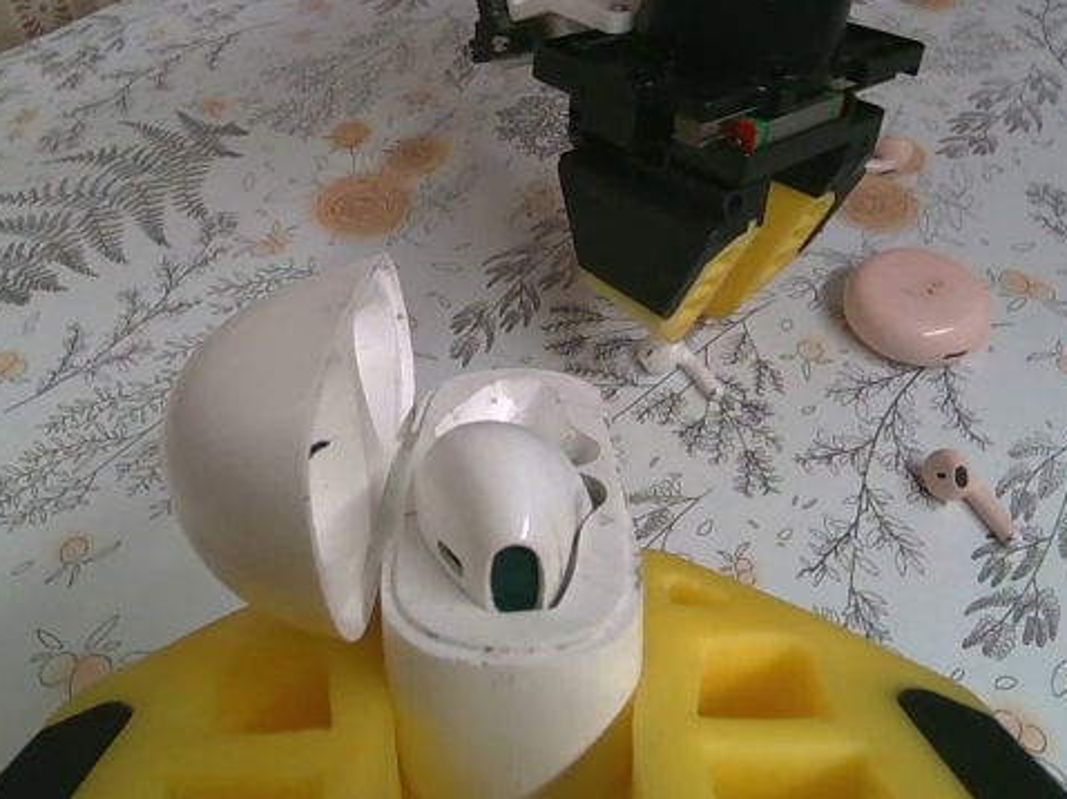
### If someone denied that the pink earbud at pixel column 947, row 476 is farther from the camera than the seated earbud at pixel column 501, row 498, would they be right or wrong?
wrong

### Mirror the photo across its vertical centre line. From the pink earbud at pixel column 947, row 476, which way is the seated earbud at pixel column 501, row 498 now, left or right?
right

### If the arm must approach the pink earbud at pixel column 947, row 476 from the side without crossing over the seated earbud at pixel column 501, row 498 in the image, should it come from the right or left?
right

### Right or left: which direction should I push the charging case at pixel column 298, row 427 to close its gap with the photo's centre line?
right

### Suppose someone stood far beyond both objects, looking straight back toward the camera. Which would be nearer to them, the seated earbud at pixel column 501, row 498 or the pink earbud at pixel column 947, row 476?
the pink earbud

